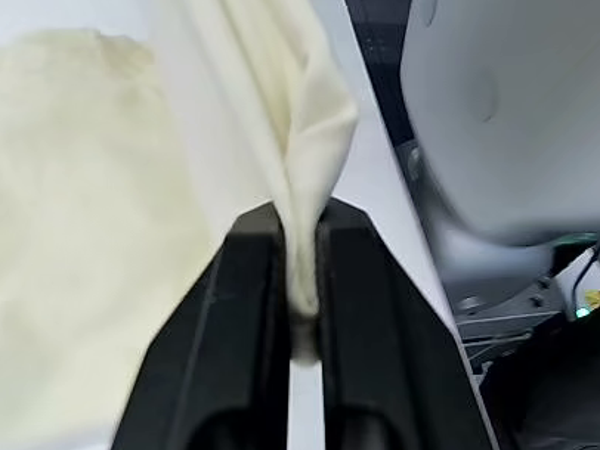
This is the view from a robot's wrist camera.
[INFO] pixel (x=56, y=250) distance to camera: 20.7 cm
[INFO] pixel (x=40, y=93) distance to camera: 24.6 cm
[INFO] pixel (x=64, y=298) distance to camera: 19.6 cm
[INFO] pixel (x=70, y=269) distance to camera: 20.2 cm
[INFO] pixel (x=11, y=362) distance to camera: 18.0 cm
